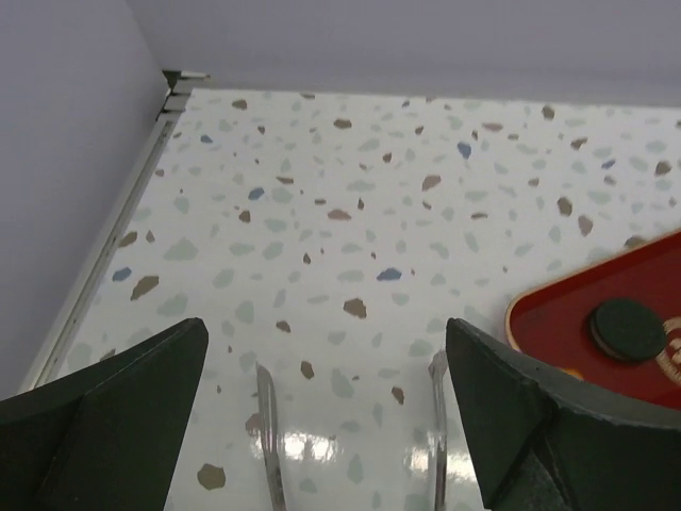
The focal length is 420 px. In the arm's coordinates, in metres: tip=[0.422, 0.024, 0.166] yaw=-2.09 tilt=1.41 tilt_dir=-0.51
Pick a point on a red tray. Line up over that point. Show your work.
Red tray: at (547, 329)
Where the gripper would land: (347, 418)
Offset right in the image ≈ 0.145 m
Offset up in the image ≈ 0.058 m
Image right, in the arm's axes = (cos(yaw), sin(yaw)) = (cos(-2.09), sin(-2.09)) = (-0.496, -0.868)
Image up, in the arm's axes = (-sin(yaw), cos(yaw)) = (0.868, -0.496)
Move = offset right · image right + offset up · image up = 0.145 · (-0.496, -0.868) + 0.058 · (0.868, -0.496) = (-0.022, -0.155) m
New position = tip + move = (0.422, 0.024) + (-0.022, -0.155) = (0.400, -0.131) m
Length of the move = √((-0.022)² + (-0.155)²) = 0.157 m
Already lined up (within 0.02 m)? 0.157 ≥ 0.02, so no
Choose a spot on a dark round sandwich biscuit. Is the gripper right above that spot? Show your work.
Dark round sandwich biscuit: at (628, 330)
Where the gripper would land: (347, 418)
Offset right in the image ≈ 0.194 m
Offset up in the image ≈ 0.050 m
Image right, in the arm's axes = (cos(yaw), sin(yaw)) = (cos(-2.09), sin(-2.09)) = (-0.496, -0.868)
Image up, in the arm's axes = (-sin(yaw), cos(yaw)) = (0.868, -0.496)
Move = offset right · image right + offset up · image up = 0.194 · (-0.496, -0.868) + 0.050 · (0.868, -0.496) = (-0.053, -0.193) m
New position = tip + move = (0.422, 0.024) + (-0.053, -0.193) = (0.369, -0.169) m
Length of the move = √((-0.053)² + (-0.193)²) = 0.200 m
Lined up (within 0.02 m)? 0.200 ≥ 0.02, so no
